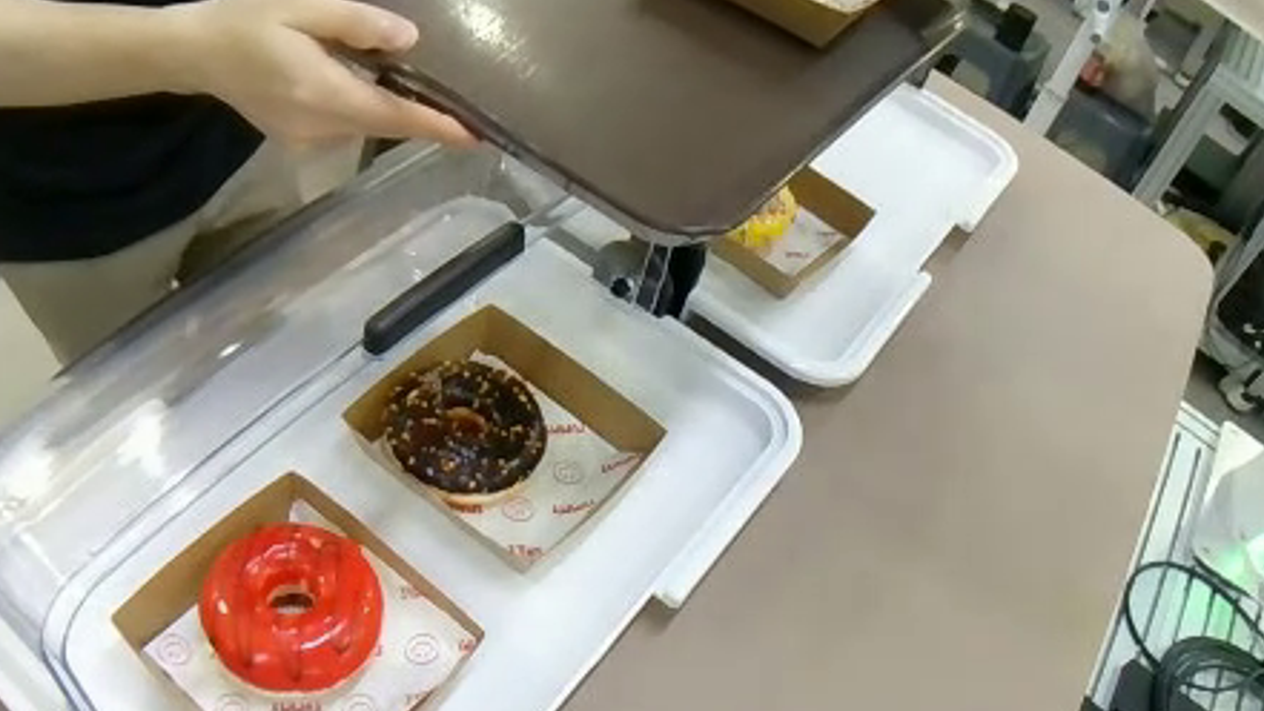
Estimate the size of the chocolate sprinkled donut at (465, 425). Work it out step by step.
True size ≈ 9.3 cm
Opposite edges: (385, 430), (546, 430)
Size in pixels = 546 - 385 = 161 px
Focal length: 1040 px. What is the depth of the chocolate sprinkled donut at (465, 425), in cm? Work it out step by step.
Depth = focal length * true size / size in pixels = 1040 * 9.3 / 161 = 60.1 cm
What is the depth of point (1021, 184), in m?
0.985
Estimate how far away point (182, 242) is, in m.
0.748
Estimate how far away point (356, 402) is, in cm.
55.6
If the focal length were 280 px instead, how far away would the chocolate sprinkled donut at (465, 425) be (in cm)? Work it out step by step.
Depth = focal length * true size / size in pixels = 280 * 9.3 / 161 = 16.2 cm
